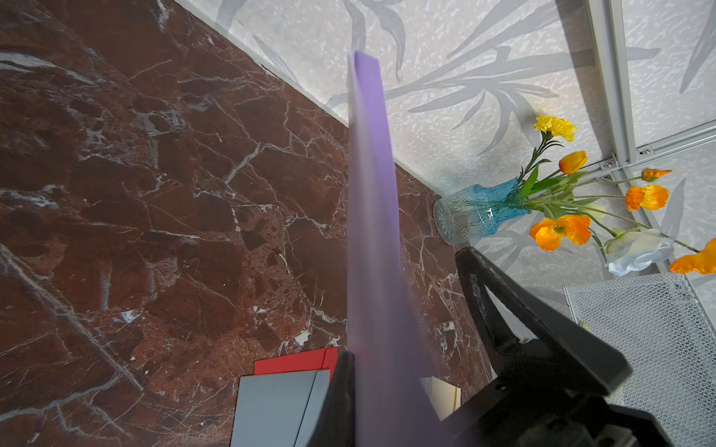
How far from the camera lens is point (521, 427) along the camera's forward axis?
0.117 m

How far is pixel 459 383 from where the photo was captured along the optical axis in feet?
1.732

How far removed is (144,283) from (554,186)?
659 millimetres

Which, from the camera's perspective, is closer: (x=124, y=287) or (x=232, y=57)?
(x=124, y=287)

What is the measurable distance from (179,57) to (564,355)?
1.452ft

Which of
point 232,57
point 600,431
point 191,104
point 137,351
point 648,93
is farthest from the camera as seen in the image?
point 648,93

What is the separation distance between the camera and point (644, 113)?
0.523 metres

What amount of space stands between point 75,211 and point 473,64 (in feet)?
1.851

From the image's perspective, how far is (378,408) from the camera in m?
0.066

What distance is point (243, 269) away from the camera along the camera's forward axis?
11.46 inches

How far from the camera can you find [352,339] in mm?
90

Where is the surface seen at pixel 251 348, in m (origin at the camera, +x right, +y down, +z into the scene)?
(-0.114, 0.129, 0.274)

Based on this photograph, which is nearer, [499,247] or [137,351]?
[137,351]

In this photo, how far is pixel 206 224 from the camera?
277 millimetres

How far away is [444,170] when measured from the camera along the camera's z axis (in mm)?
697

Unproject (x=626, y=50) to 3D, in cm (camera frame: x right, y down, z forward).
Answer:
(45.1, -26.9, 41.8)

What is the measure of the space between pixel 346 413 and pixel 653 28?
658mm

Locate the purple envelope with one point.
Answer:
[372, 231]
